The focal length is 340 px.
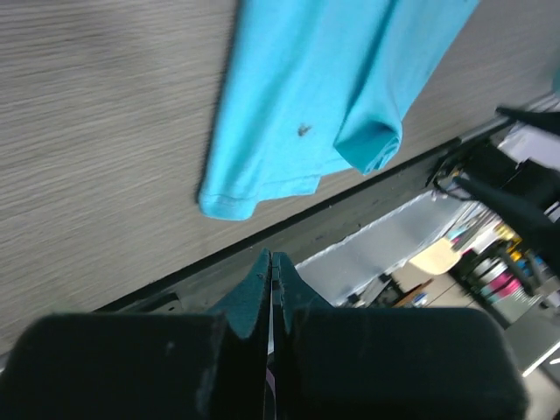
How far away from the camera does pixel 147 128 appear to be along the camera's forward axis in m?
0.18

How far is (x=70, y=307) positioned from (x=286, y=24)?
247mm

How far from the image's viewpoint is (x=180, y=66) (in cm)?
16.7

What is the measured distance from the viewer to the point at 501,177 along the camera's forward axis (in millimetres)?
514

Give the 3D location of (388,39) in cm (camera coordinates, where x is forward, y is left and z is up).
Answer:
(23.1, -7.3, 11.7)

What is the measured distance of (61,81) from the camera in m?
0.14

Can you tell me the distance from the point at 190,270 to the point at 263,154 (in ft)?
0.47

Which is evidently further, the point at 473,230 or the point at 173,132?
the point at 473,230

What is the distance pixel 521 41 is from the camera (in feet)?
1.24

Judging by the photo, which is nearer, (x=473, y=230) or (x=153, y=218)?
(x=153, y=218)

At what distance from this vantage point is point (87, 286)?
250mm

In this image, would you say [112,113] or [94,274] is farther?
[94,274]

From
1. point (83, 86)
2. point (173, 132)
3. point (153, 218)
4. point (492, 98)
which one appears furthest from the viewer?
point (492, 98)

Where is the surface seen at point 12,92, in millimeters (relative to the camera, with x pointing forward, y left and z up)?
(134, 105, 47)

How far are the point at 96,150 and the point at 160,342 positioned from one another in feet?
0.56

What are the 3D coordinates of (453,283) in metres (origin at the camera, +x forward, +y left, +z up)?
(4.055, -2.053, -0.846)

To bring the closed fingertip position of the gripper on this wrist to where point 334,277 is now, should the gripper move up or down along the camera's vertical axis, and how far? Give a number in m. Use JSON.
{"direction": "down", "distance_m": 0.106}

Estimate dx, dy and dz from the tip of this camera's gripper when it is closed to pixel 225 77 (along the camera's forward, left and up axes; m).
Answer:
(0.037, 0.027, 0.091)

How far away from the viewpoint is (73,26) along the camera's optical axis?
0.13m

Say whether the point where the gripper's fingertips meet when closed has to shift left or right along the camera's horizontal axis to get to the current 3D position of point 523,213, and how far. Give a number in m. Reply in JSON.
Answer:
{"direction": "right", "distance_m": 0.170}

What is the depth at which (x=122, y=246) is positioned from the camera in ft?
0.79

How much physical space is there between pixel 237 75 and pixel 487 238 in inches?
60.32

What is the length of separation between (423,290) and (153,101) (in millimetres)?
2951

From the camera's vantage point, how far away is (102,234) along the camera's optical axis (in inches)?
8.65

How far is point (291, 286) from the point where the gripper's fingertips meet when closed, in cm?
5.2

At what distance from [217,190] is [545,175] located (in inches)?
18.86

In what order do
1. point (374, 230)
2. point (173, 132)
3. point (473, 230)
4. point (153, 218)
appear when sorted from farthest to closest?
point (473, 230) > point (374, 230) > point (153, 218) > point (173, 132)
